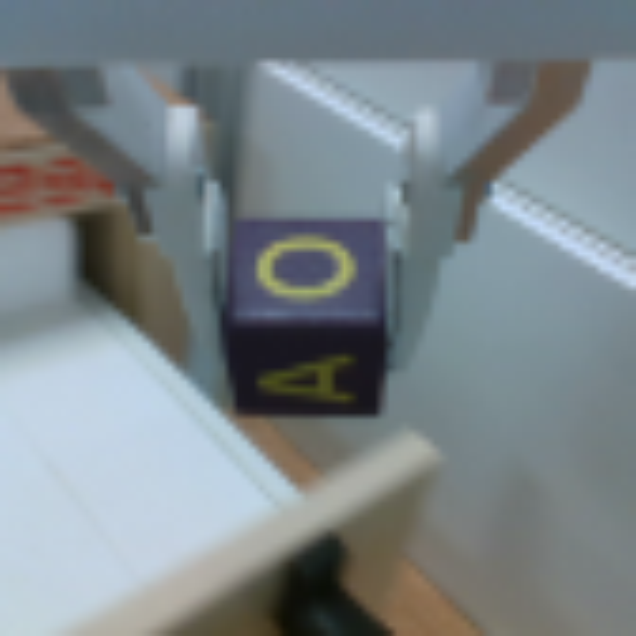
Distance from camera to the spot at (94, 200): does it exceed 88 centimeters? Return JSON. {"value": false}
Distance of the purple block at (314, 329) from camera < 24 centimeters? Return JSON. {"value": true}
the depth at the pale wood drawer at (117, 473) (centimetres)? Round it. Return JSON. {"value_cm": 36}
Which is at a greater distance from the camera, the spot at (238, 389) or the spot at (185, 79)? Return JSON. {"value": "spot at (185, 79)"}
